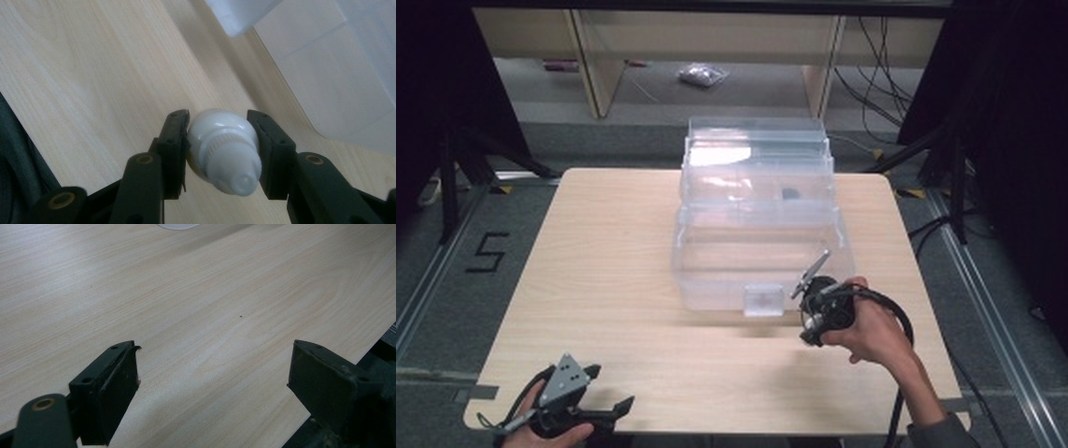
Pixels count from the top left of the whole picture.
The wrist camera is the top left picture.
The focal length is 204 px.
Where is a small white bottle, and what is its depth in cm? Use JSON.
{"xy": [223, 154], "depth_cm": 7.0}
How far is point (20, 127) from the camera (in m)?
0.26
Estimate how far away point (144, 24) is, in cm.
17.3
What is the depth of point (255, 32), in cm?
17.5
